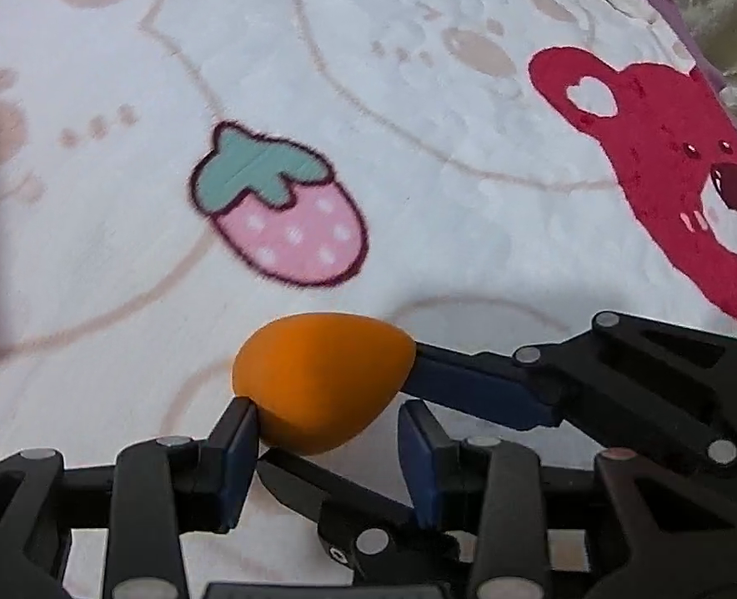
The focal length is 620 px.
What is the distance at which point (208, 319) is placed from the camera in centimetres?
22.0

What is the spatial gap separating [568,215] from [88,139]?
225 mm

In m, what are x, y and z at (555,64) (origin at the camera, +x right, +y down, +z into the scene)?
(0.117, -0.142, 0.354)

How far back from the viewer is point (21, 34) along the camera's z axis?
0.238 m

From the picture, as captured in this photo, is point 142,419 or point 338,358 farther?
point 142,419

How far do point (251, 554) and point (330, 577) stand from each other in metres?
0.027

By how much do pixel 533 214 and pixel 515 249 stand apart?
2.4 centimetres

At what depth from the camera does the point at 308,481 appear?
14.5cm

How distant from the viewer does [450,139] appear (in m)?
0.295

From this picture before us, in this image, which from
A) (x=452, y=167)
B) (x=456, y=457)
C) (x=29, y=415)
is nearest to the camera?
(x=456, y=457)

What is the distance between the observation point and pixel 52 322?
199mm

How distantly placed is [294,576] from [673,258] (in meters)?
0.252

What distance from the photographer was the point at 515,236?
0.283 m

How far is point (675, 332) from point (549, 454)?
9.0 centimetres

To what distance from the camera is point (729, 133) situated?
39.2 centimetres

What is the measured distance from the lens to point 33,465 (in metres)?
0.087

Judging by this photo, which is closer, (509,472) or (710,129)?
(509,472)

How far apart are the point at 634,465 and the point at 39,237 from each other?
208 millimetres

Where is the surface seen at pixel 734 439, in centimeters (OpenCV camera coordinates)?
(9.0, 3.5, 13.1)

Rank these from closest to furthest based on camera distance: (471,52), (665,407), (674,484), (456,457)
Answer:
(674,484) → (456,457) → (665,407) → (471,52)

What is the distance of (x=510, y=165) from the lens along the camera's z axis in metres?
0.302

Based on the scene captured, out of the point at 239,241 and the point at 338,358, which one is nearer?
the point at 338,358

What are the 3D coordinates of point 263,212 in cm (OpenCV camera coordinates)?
(-4.2, -3.5, 24.6)
